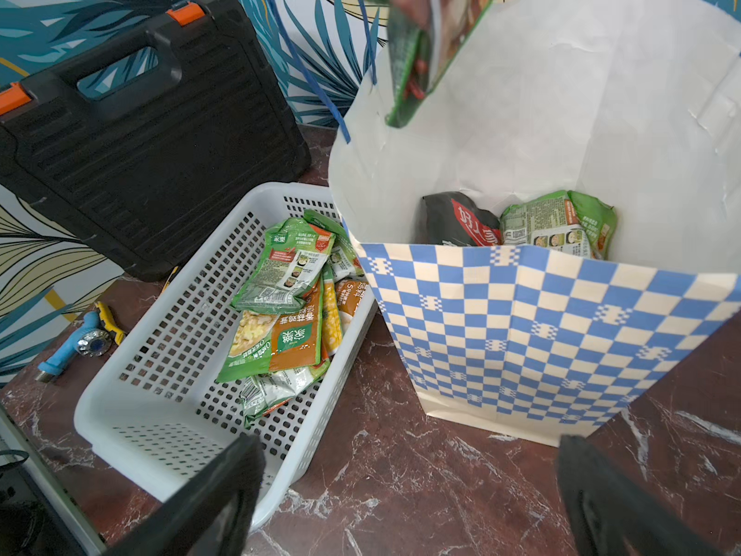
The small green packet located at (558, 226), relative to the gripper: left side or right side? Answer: right
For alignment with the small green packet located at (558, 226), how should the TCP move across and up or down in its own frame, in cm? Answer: 17 right / 3 down
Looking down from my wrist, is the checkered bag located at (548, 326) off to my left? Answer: No.
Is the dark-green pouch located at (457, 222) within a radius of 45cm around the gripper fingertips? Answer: Yes.
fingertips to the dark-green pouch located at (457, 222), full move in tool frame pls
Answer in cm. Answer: 6 right / 3 down / 30 forward
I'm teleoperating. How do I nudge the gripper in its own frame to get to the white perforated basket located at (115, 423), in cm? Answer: 32 left / 20 down / 17 forward
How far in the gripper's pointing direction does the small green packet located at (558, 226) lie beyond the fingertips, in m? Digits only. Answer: 0.29
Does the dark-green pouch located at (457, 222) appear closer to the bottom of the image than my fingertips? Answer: No.
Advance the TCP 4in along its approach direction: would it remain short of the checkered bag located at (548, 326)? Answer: No.
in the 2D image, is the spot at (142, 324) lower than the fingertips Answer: No.
